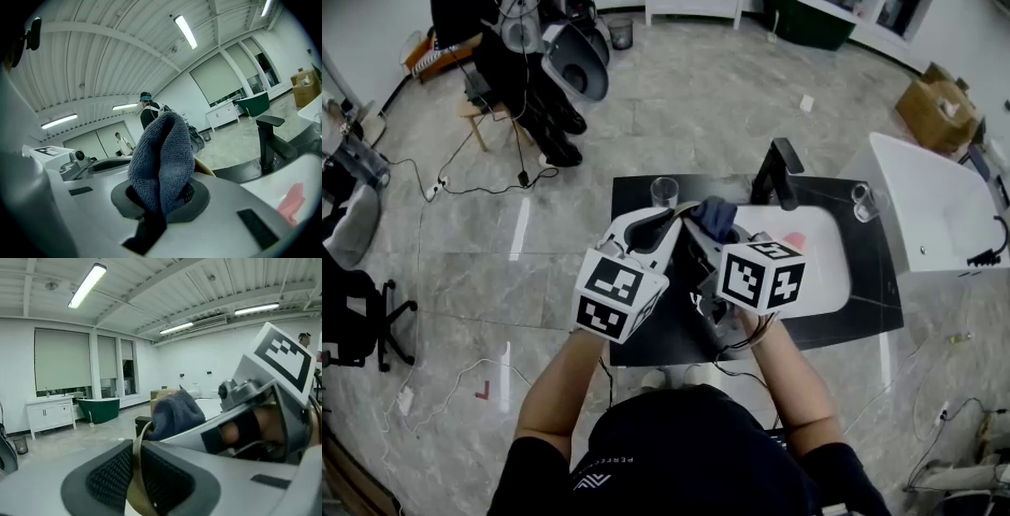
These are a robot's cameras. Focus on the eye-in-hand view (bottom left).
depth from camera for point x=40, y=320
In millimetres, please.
1958 mm or so.

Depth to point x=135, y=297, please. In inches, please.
The depth is 86.9 in.

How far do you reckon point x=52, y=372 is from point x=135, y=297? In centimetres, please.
Around 268.1 cm.

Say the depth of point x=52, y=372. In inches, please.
I'd say 93.7 in.

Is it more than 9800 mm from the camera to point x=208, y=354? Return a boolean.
False

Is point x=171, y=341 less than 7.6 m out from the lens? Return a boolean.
True

